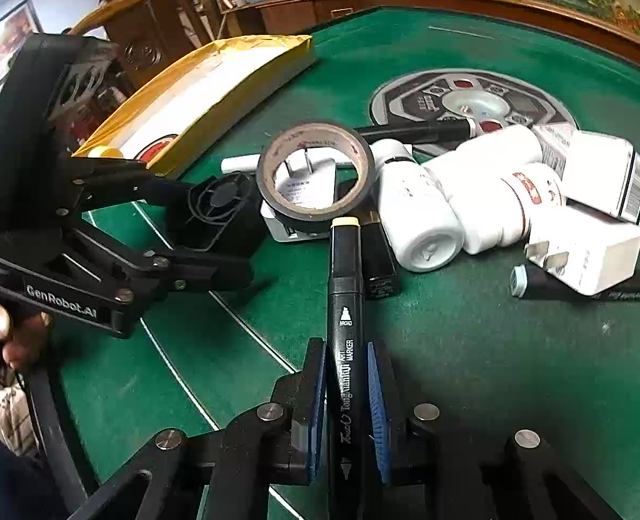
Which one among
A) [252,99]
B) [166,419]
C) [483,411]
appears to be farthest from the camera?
[252,99]

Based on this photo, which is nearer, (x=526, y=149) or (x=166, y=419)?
(x=166, y=419)

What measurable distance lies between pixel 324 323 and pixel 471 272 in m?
0.084

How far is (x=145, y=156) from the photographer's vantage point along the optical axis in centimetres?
29.4

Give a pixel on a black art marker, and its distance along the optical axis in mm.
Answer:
(345,327), 115 mm

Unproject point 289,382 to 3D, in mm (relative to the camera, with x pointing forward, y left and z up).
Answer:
(96, 10, -37)

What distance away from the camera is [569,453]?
99 mm

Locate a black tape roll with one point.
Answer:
[316,171]

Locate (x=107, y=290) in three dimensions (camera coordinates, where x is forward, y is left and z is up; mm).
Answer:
(113, 85, -11)

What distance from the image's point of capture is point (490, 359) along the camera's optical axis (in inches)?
5.42

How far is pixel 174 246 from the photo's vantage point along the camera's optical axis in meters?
0.225

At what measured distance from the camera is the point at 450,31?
436mm

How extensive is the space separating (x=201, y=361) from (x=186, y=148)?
200mm

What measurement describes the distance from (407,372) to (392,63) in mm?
374

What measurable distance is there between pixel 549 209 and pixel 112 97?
12.812 ft

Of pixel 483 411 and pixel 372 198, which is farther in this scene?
pixel 372 198

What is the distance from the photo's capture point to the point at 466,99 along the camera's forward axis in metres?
0.277

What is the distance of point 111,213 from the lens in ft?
0.943

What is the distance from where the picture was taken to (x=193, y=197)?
212 millimetres
